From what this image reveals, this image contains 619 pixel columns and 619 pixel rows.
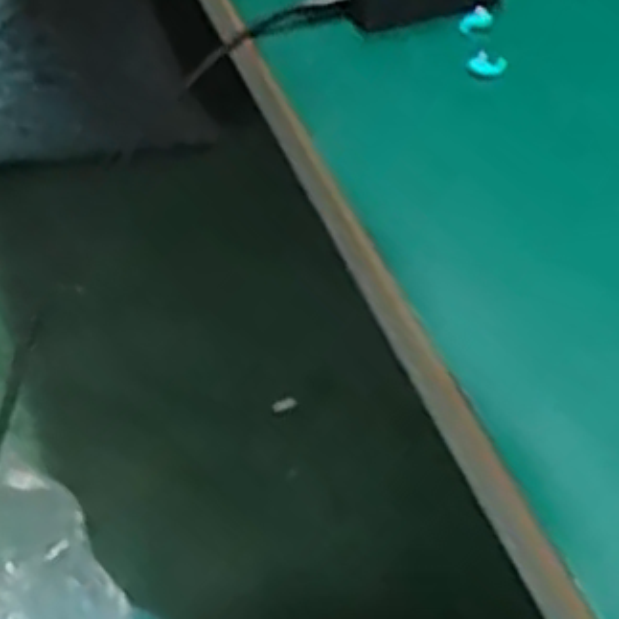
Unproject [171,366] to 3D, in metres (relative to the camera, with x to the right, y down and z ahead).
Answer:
(-0.158, 0.066, 1.311)

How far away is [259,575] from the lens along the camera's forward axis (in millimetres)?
1227

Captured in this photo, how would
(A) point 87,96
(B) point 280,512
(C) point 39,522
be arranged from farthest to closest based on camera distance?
(A) point 87,96
(B) point 280,512
(C) point 39,522

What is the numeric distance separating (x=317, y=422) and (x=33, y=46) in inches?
23.20

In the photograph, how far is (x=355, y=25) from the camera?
60.4 cm

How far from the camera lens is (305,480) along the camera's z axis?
1.288 meters

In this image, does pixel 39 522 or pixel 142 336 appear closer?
pixel 39 522

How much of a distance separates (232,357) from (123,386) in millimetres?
133

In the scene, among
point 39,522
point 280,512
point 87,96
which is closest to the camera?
point 39,522

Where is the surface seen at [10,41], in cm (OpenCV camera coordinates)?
(-37.0, -33.3, 139.7)

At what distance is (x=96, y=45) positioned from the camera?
1.519 m

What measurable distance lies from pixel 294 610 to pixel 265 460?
171 mm

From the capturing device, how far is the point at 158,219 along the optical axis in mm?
1350

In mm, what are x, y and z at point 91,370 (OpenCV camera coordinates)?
(-246, 69, 1280)

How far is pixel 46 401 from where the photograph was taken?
1250 millimetres

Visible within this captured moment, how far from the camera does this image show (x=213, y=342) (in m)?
1.332

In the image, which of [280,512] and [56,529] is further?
[280,512]

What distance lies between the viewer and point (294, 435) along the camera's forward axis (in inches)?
51.73

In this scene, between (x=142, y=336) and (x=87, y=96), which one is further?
(x=87, y=96)

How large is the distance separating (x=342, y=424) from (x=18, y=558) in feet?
2.142

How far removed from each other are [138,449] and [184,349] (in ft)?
0.425

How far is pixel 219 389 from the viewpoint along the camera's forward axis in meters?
1.318

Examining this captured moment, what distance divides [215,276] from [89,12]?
1.323ft
